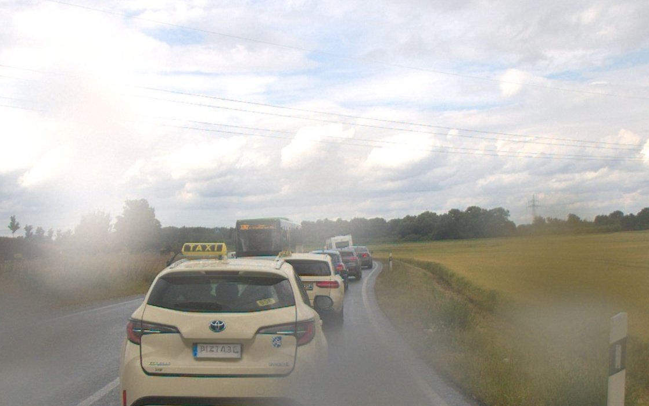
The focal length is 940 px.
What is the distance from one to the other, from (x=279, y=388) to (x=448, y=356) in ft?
21.0

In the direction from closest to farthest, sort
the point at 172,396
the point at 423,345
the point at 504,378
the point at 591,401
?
the point at 172,396
the point at 591,401
the point at 504,378
the point at 423,345

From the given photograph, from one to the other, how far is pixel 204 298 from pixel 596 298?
2396cm

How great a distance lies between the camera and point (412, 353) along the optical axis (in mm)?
14207

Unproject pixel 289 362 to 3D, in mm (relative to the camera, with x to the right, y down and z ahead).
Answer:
(-266, 1156, 7097)

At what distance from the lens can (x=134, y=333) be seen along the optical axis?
7.27 m

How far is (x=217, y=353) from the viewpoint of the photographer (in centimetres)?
706

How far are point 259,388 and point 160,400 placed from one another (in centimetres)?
79

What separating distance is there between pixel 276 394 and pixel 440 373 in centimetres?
538

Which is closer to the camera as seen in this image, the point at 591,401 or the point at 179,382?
the point at 179,382

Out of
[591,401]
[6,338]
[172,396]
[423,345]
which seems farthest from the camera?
[6,338]

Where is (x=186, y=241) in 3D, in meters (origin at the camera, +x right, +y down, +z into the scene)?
(-1.25, 0.33, 8.43)

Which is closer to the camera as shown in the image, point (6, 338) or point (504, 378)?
point (504, 378)

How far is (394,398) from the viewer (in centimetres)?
992

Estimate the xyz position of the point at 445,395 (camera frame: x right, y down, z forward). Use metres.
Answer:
(1.30, 1.98, 10.14)

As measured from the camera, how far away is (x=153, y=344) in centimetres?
709

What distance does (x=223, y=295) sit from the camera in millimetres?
7871

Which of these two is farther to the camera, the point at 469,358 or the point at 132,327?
the point at 469,358

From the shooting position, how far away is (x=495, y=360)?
11537 mm

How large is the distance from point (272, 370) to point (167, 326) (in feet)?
2.87

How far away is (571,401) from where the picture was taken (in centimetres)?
840

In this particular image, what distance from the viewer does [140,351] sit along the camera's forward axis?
23.4ft

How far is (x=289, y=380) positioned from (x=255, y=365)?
0.28m
